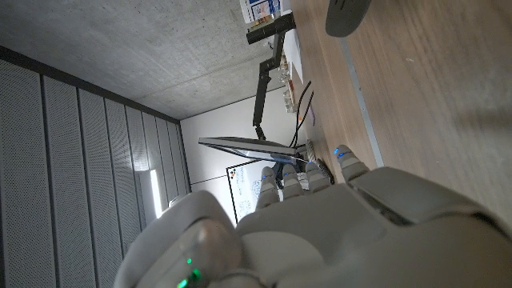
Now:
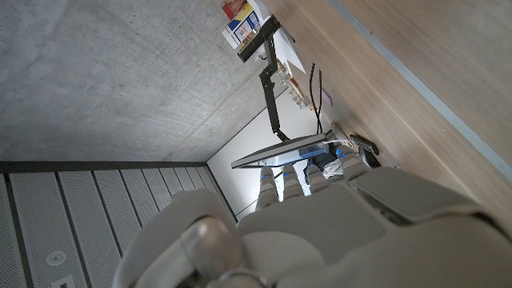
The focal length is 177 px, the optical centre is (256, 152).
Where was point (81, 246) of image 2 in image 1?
[0, 153]
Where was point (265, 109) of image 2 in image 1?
[254, 96]
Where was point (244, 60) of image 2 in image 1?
[250, 42]
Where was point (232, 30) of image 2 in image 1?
[250, 3]
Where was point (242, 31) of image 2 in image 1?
[260, 10]
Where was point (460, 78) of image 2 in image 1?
[405, 167]
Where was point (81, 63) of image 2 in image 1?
out of view
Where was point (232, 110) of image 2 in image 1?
[223, 82]
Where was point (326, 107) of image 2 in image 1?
[307, 123]
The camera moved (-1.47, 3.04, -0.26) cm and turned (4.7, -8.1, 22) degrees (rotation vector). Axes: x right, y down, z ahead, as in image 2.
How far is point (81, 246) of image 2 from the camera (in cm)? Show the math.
In image 1: (0, 153)
Lens distortion: small, but non-square pixels can throw off triangulation
Depth ≈ 101.5 cm
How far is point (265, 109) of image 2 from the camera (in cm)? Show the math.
In image 1: (254, 96)
Lens distortion: small
With the camera's turn undone = (254, 96) rotated by (-4.7, 8.1, -22) degrees = (261, 111)
Shift in x = 261 - 265 = -4 px, too small to triangulate
Depth ≈ 240.1 cm
